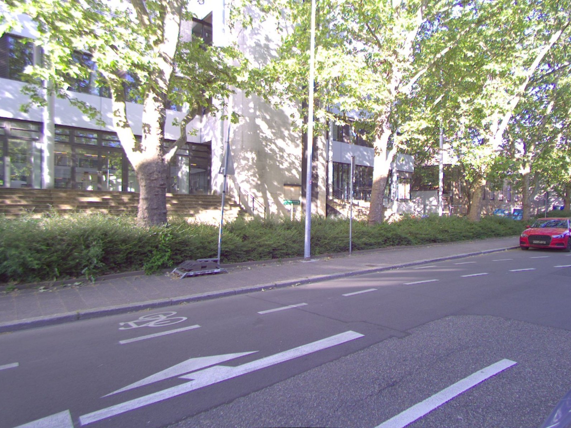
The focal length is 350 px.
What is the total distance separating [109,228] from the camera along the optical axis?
767 centimetres

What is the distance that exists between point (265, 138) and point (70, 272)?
44.5 feet

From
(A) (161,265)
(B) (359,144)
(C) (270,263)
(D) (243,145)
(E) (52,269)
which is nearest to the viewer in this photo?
(E) (52,269)

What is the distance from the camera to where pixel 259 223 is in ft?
37.9

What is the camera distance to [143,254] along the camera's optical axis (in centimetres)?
802

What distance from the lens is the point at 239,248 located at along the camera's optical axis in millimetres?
9514

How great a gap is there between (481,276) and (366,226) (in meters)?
5.66

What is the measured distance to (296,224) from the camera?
40.6 ft

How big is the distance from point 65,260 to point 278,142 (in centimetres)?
1426

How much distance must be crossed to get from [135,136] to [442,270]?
8577 millimetres

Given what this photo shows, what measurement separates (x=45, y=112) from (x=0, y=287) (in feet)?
34.1

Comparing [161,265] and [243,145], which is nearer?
[161,265]

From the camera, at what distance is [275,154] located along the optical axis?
19.9 m

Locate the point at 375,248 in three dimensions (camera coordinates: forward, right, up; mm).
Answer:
(12759, 3298, -1194)

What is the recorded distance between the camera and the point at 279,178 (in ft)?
66.0

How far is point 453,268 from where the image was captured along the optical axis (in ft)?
31.9

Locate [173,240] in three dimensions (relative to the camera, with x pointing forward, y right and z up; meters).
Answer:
(8.39, -2.61, -0.60)

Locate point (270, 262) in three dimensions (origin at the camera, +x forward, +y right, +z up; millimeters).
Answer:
(9849, -413, -1286)

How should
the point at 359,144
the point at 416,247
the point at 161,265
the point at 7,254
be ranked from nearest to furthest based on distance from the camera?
1. the point at 7,254
2. the point at 161,265
3. the point at 416,247
4. the point at 359,144

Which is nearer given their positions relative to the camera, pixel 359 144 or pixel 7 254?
pixel 7 254

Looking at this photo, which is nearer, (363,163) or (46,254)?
(46,254)

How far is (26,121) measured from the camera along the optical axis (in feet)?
56.7

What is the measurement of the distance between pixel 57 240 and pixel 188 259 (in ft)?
8.37
